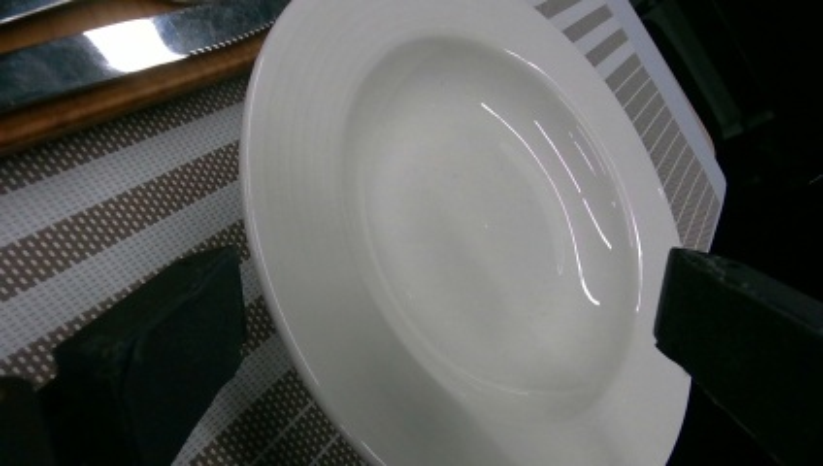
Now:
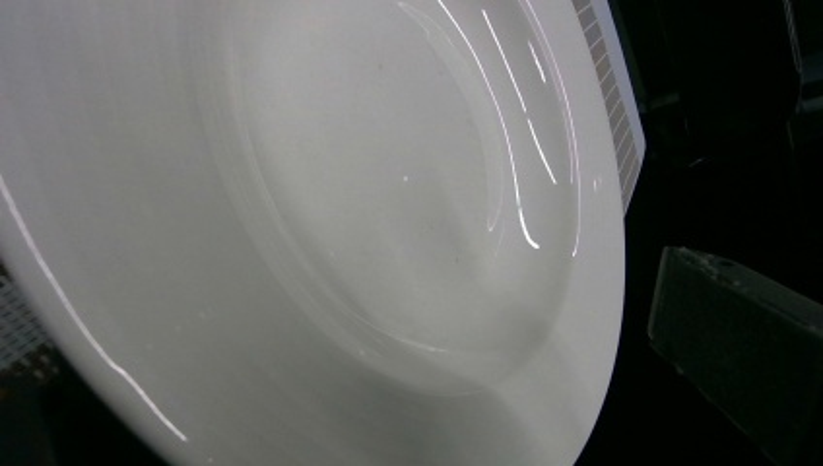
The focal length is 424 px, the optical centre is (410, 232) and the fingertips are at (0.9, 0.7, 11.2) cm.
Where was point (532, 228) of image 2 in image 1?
[592, 287]
